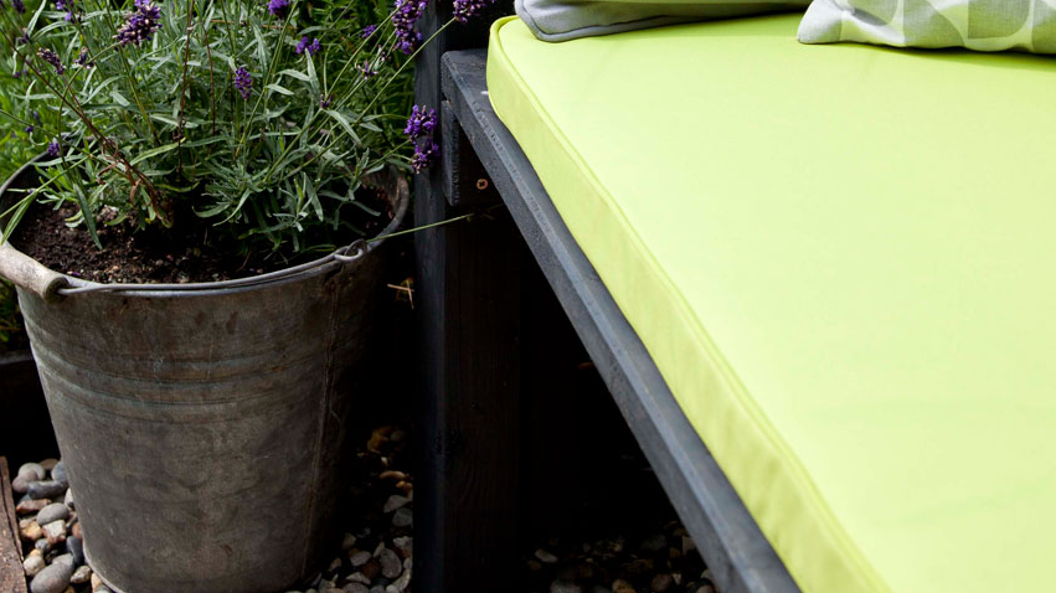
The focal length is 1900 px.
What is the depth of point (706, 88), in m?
1.198
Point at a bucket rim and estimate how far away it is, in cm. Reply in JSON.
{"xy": [71, 283], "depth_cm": 134.0}
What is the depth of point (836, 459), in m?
0.895
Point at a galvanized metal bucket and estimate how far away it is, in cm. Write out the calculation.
Position in the image: (201, 412)
Edges: (22, 170), (279, 591)
Size in pixels = sqrt((279 - 22)^2 + (591 - 170)^2) = 493 px
True size: about 36.6 cm
Depth = focal length * true size / size in pixels = 1900 * 36.6 / 493 = 141.1 cm
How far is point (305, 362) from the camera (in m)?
1.406
